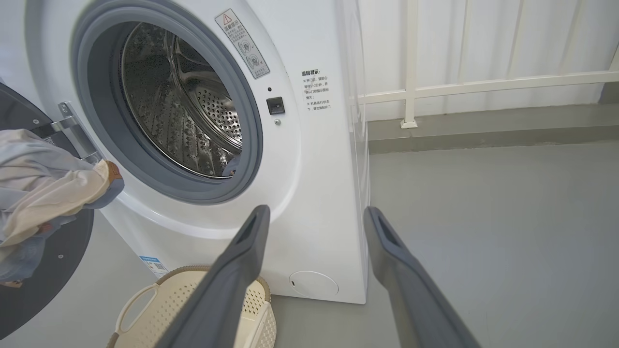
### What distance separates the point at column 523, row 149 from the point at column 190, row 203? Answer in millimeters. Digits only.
1151

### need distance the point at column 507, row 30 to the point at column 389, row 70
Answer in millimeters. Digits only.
432

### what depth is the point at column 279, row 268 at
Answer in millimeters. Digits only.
488

